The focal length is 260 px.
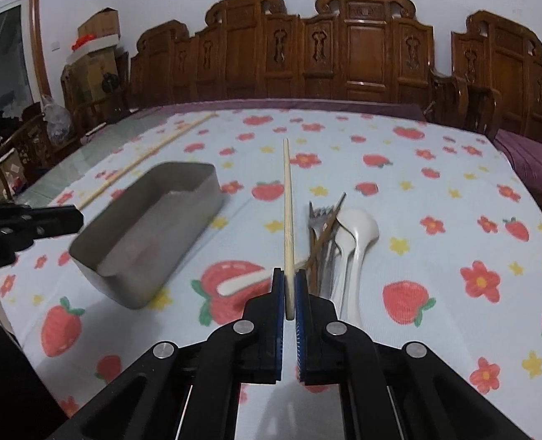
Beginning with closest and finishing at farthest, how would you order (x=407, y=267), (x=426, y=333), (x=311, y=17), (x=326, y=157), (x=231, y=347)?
(x=231, y=347)
(x=426, y=333)
(x=407, y=267)
(x=326, y=157)
(x=311, y=17)

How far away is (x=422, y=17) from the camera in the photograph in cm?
80.2

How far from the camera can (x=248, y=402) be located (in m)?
0.157

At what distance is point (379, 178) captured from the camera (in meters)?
0.367

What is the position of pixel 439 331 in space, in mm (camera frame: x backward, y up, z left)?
(-174, -100, -147)

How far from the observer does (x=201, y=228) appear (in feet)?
1.025

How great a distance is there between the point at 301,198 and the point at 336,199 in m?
0.047

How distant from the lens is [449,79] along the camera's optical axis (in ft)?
1.969

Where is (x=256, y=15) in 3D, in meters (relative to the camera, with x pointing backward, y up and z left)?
(-1.109, 1.155, 0.108)

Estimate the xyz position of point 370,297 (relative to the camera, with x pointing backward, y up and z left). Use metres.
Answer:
(-0.217, -0.073, -0.091)

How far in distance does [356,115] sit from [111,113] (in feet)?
6.072

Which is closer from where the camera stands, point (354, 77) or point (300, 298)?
point (300, 298)

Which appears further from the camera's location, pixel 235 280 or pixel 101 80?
pixel 101 80

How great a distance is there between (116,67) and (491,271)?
2.437 meters

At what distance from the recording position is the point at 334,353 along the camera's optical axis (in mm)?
71

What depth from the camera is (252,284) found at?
21.2cm

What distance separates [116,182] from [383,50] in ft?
4.131

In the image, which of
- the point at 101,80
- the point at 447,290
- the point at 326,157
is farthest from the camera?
the point at 101,80

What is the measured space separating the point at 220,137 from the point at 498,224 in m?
0.579

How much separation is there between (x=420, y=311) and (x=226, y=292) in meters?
0.174

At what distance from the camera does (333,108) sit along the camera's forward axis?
1.029 m

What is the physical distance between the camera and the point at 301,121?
1.965 ft
